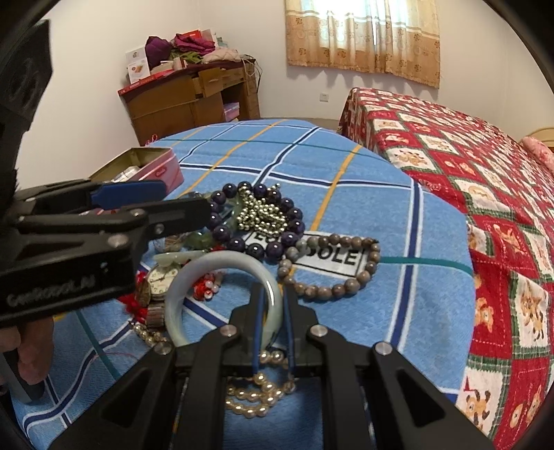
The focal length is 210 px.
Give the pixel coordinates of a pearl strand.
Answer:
(249, 405)

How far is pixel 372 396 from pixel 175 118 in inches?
55.03

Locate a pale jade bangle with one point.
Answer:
(221, 260)

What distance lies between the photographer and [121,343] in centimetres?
10.8

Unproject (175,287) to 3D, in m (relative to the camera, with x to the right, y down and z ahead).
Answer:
(-0.061, 0.033, 0.123)

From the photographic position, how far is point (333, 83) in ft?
5.247

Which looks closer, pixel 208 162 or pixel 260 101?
pixel 208 162

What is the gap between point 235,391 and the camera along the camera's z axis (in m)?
0.087

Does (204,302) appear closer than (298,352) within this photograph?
No

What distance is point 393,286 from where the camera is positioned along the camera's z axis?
0.358ft

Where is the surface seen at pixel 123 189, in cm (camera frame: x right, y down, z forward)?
(-10.0, -3.2, 11.7)

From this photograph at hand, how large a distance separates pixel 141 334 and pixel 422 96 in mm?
2502

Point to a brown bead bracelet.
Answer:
(328, 291)

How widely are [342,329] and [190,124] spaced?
1307 mm

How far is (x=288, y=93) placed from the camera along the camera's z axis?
1798 mm

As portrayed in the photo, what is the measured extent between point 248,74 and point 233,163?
182.6 centimetres

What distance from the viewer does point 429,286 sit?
97 mm

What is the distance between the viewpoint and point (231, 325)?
8.1cm

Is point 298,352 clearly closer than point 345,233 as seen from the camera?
Yes

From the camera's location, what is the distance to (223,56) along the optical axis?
1.090 metres
